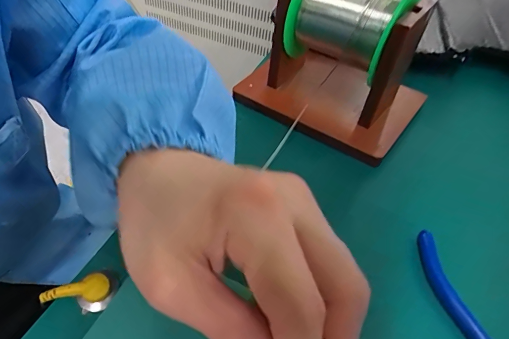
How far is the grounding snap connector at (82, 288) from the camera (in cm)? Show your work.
Opposite edges: (40, 302), (108, 276)
Real size ~ 4.1 cm
Apparent size = sqrt((108 - 40)**2 + (302 - 276)**2) = 73 px
Focal length ~ 360 px
Distance = focal length * real size / apparent size = 360 * 4.1 / 73 = 20.2 cm
